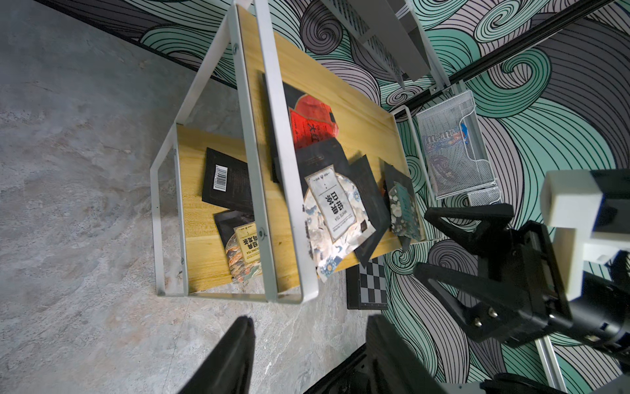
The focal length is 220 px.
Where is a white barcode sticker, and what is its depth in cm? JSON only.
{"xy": [221, 170], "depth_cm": 31.0}
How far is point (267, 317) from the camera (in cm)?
48.1
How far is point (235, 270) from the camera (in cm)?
28.9
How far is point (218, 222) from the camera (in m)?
0.29
